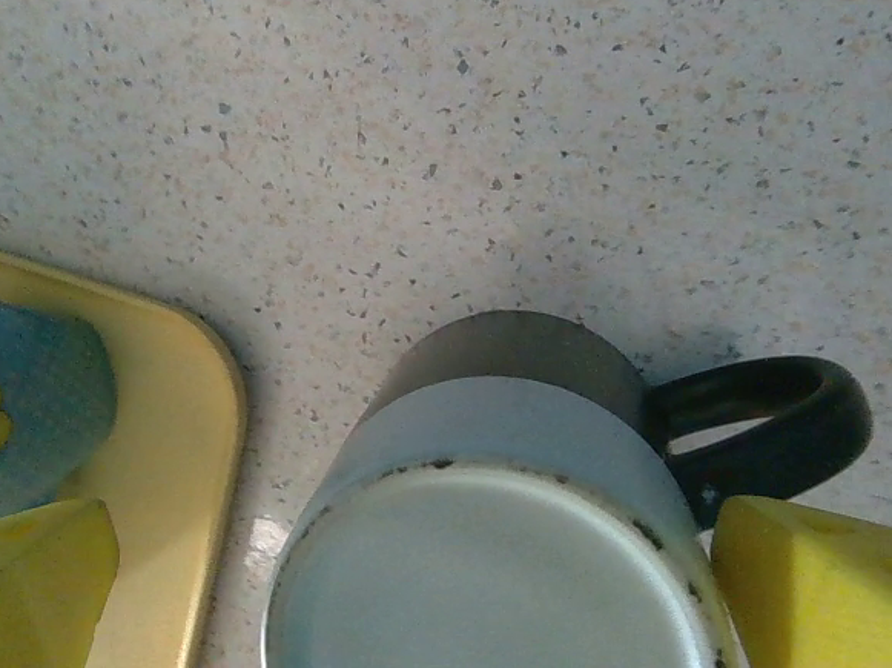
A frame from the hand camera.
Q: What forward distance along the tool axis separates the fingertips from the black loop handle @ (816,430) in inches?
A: approx. 0.8 inches
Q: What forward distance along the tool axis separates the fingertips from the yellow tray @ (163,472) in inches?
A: approx. 3.6 inches
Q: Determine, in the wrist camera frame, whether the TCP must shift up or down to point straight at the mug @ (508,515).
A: up
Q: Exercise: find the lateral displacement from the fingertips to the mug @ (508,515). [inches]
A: 0.5 inches to the right
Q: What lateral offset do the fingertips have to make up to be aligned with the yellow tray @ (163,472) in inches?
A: 3.3 inches to the left
